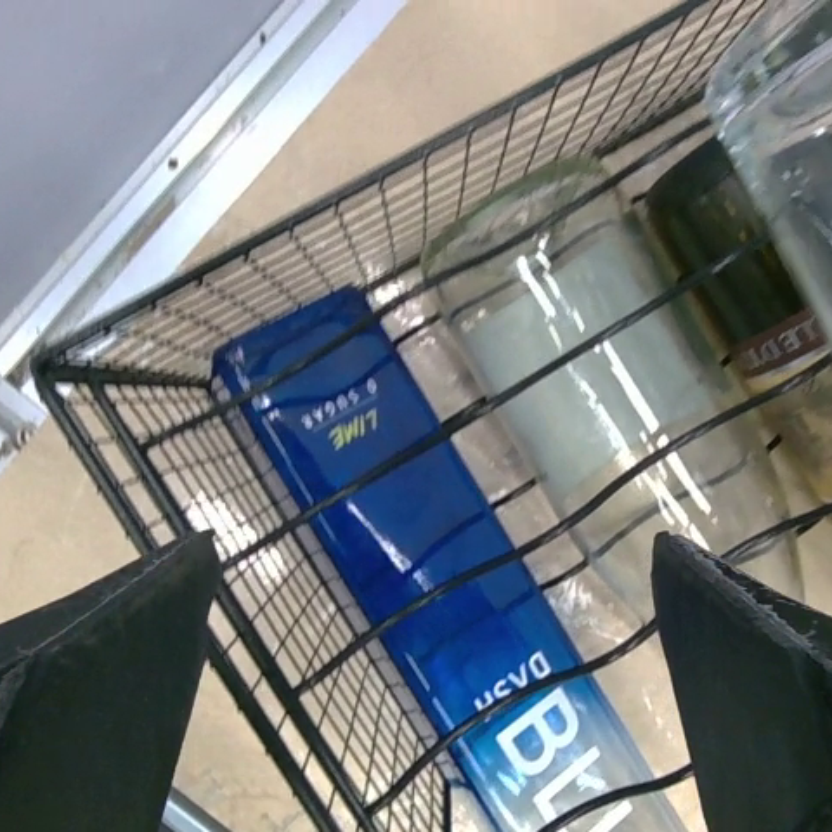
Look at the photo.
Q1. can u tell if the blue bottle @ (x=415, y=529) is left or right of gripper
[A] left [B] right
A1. A

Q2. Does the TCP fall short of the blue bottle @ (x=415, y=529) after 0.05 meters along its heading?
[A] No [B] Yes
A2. B

